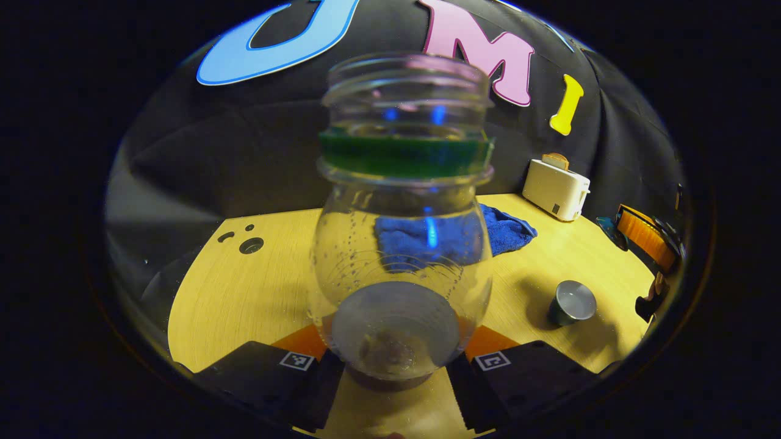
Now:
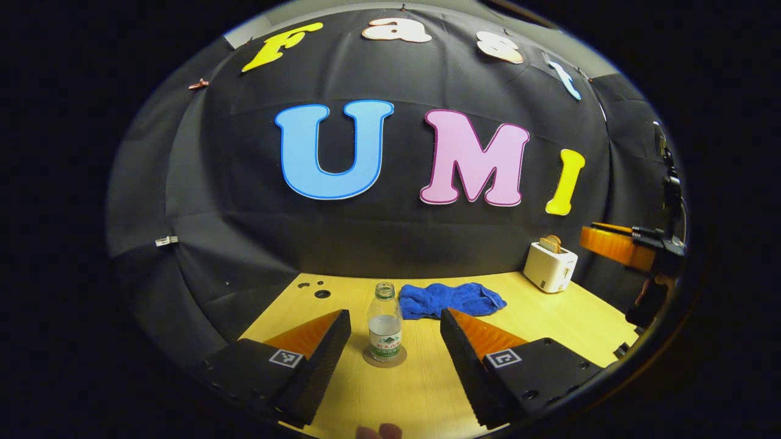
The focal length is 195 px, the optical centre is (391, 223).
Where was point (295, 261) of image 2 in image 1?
[215, 203]
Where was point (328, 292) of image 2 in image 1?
[260, 241]
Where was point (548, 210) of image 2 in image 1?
[552, 124]
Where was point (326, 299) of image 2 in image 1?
[258, 253]
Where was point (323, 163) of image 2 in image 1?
[257, 40]
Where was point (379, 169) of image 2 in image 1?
[347, 26]
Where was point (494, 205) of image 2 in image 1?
[503, 99]
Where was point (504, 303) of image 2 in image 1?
[534, 231]
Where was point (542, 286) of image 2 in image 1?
[555, 212]
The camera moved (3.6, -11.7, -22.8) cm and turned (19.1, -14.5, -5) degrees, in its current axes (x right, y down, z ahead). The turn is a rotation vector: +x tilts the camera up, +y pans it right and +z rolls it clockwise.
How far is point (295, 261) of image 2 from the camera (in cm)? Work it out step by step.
Match in image 1: (215, 203)
Lens distortion: too large to triangulate
Depth ≈ 59.0 cm
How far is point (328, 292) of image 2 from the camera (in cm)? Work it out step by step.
Match in image 1: (260, 241)
Lens distortion: too large to triangulate
Depth ≈ 54.3 cm
